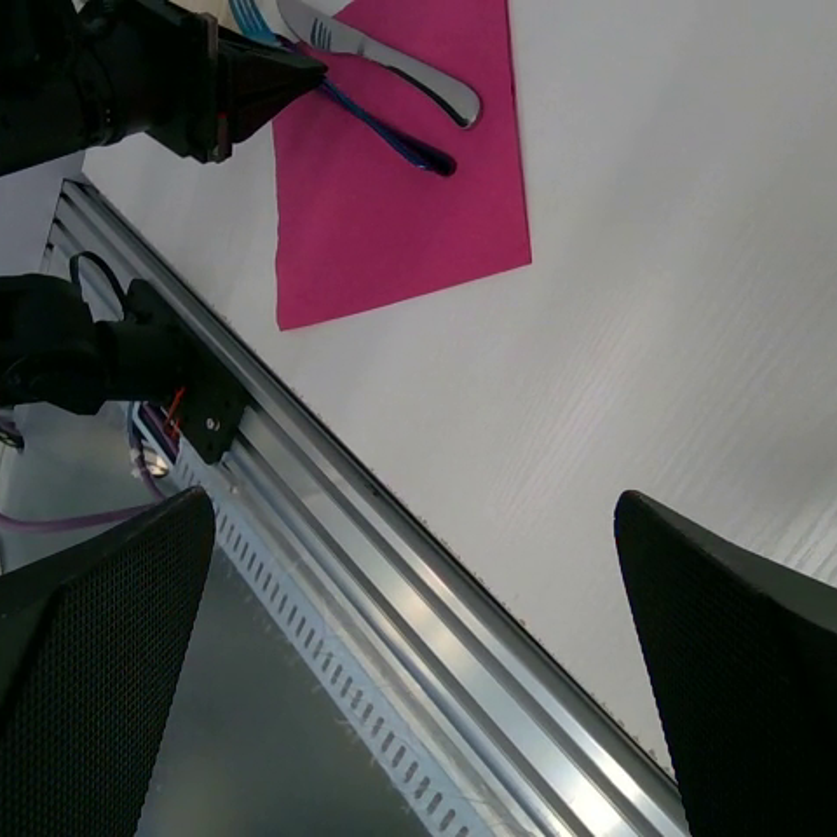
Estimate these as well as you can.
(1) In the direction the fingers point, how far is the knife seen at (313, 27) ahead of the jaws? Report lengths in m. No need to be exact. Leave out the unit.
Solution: 0.41
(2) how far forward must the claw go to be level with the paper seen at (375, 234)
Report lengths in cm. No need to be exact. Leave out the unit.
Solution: 28
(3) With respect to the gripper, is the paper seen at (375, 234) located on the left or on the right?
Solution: left
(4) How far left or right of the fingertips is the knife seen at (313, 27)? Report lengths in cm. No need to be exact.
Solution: 7 left
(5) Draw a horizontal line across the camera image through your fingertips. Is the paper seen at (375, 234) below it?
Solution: no
